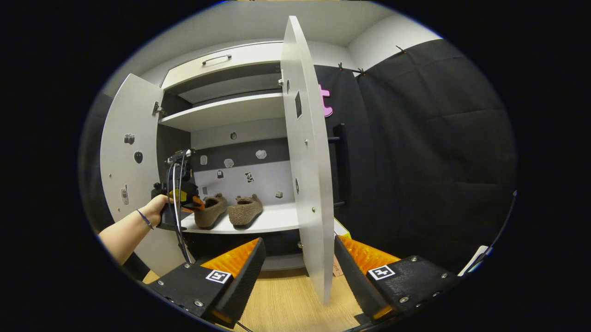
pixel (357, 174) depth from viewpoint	0.922 m.
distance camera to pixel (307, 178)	0.203 m.
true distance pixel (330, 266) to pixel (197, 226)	0.477 m.
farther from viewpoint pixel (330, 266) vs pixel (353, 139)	Pixel (353, 139).
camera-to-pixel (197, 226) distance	0.406 m.
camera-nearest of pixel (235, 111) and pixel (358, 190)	Pixel (235, 111).
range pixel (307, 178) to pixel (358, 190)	0.841 m.
